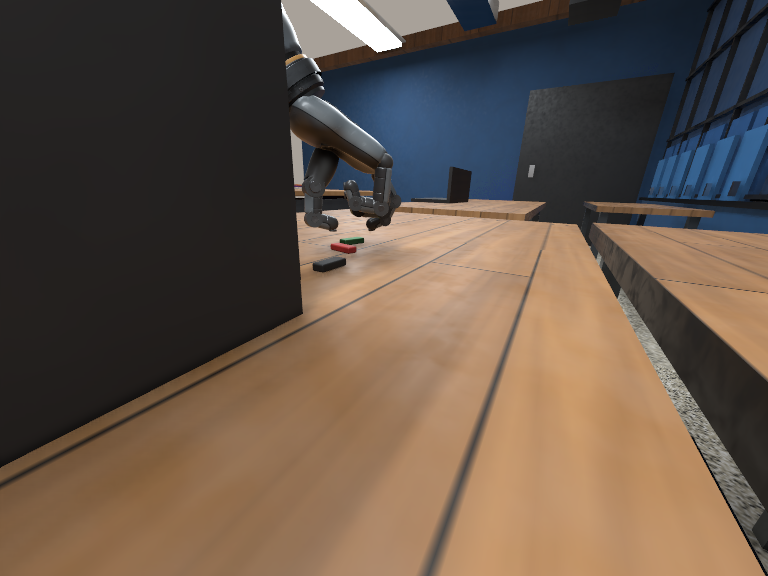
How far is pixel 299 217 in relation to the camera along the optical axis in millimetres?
727

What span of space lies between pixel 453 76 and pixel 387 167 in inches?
252.58

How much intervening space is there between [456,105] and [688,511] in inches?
256.53

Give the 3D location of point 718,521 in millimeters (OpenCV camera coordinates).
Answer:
(81, 56, 69)

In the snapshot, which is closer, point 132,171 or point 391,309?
point 132,171

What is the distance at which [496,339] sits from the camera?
15.2cm

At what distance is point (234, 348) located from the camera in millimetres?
136

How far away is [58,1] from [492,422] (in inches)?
6.65

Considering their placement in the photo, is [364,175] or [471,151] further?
[364,175]

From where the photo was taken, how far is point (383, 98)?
19.936 feet

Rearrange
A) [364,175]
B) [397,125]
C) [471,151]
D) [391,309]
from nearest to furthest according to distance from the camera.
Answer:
[391,309]
[471,151]
[397,125]
[364,175]

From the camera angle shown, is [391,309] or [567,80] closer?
[391,309]

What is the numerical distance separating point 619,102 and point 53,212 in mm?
6187

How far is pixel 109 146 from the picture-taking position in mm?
85

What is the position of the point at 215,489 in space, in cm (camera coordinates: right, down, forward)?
(-4.3, 5.1, 7.3)

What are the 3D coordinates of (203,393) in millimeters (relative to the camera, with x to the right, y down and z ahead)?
(-67, 39, 107)

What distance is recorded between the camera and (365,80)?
6.168 metres

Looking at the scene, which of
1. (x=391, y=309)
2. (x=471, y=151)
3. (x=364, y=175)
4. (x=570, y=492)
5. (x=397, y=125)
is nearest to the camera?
(x=570, y=492)

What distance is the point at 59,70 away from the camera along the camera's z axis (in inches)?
2.93

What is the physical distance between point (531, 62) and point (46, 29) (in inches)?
251.15

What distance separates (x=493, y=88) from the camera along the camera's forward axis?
16.563 ft

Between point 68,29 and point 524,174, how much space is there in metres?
6.026

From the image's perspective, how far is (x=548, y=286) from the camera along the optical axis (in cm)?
24.1
